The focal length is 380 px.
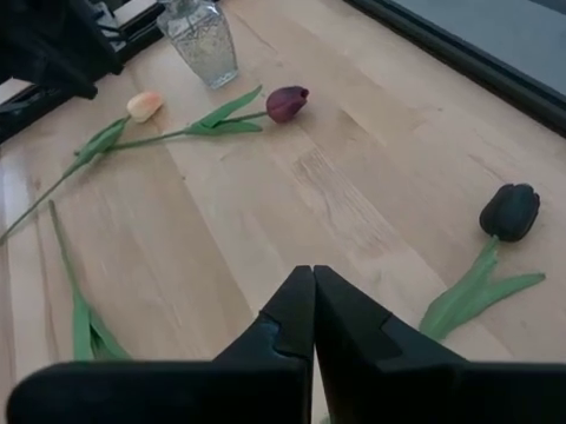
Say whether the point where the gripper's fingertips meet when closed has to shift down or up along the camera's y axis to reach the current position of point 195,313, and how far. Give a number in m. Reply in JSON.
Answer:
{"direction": "down", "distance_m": 0.073}

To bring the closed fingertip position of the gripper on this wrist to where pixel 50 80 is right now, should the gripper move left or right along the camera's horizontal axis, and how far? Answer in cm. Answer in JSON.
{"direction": "left", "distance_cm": 17.1}

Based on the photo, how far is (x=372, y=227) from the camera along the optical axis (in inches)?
13.05

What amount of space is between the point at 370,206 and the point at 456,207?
7.0cm

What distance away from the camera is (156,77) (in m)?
0.559

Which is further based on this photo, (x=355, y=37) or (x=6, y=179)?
(x=6, y=179)

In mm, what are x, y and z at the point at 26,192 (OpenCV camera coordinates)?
(-352, -27, 514)

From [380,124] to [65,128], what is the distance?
462 millimetres

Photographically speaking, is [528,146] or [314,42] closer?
[528,146]

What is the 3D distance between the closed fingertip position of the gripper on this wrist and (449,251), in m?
0.227

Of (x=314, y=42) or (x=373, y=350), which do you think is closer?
(x=373, y=350)

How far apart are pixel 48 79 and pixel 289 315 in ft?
0.894

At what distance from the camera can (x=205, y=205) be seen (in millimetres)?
402

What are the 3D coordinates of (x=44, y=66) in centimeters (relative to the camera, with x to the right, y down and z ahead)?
(-16.1, -9.8, 25.2)

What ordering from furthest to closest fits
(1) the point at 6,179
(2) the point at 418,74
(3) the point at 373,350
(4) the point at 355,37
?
(1) the point at 6,179 > (4) the point at 355,37 > (2) the point at 418,74 > (3) the point at 373,350

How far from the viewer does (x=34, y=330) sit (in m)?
0.388

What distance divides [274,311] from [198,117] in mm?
443

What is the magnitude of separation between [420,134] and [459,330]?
0.184 m

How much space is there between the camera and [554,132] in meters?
0.322

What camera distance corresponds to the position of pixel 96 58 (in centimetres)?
29.3

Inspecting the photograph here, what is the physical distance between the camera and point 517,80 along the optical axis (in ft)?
1.128

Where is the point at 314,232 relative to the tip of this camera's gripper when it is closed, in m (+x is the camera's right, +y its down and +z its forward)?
(0.019, 0.000, 0.237)

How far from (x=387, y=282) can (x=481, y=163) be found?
0.135 m

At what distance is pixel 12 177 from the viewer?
54.4cm

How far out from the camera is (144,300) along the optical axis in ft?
1.200

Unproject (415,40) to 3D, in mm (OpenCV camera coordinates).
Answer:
(147, -190, 423)

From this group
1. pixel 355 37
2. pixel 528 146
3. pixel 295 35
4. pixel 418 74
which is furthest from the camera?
pixel 295 35
